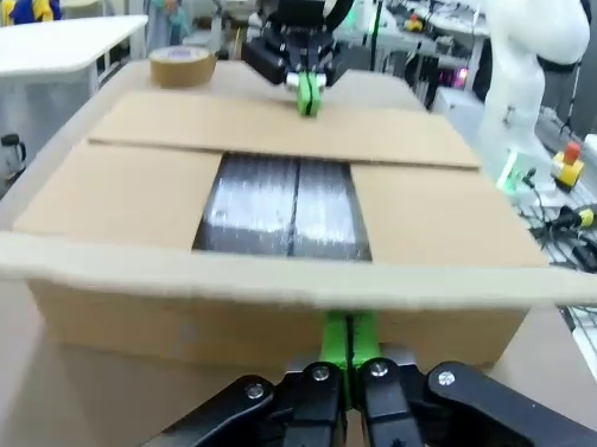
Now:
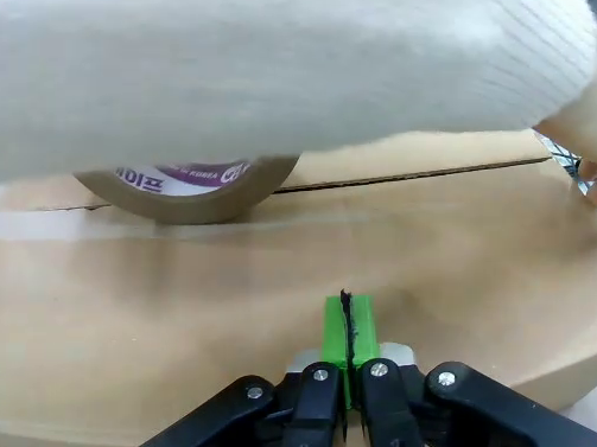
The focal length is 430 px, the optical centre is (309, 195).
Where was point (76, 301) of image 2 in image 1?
[140, 188]
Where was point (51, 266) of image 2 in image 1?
[124, 170]
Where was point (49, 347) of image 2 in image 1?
[116, 207]
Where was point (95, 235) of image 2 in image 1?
[158, 159]
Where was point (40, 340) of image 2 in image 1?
[111, 203]
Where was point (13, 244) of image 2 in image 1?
[97, 158]
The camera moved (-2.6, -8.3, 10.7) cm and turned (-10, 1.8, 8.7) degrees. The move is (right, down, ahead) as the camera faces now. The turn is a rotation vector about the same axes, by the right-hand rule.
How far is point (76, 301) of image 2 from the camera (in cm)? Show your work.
Match in image 1: (140, 188)
Lens distortion: too large to triangulate
Depth ≈ 16.8 cm
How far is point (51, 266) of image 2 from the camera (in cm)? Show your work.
Match in image 1: (124, 170)
Lens distortion: too large to triangulate
Depth ≈ 18.2 cm
